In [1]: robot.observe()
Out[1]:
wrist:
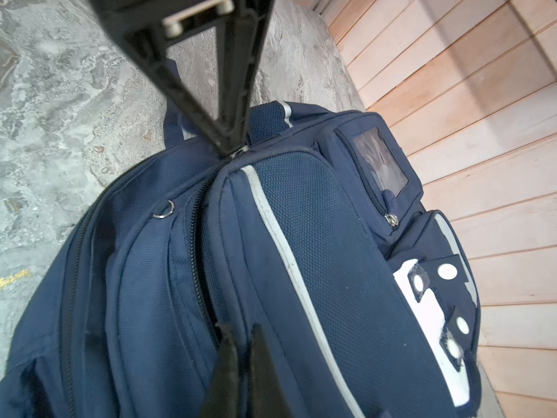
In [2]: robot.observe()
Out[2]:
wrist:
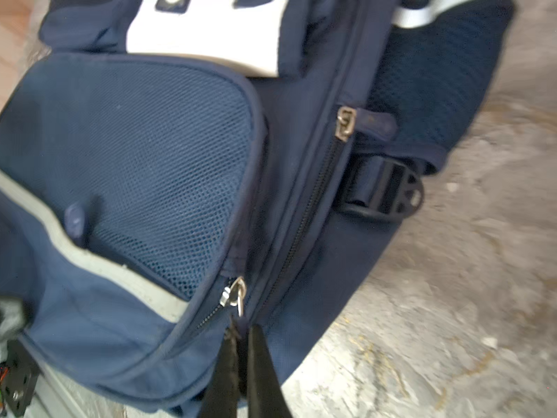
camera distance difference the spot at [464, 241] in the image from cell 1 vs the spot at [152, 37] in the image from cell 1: 0.432 m
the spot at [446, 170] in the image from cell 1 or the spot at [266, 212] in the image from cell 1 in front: The spot at [266, 212] in the image from cell 1
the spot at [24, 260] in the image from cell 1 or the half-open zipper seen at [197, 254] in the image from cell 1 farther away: The spot at [24, 260] in the image from cell 1
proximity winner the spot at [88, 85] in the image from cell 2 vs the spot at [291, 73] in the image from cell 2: The spot at [291, 73] in the image from cell 2
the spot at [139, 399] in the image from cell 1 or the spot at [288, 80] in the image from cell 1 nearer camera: The spot at [139, 399] in the image from cell 1
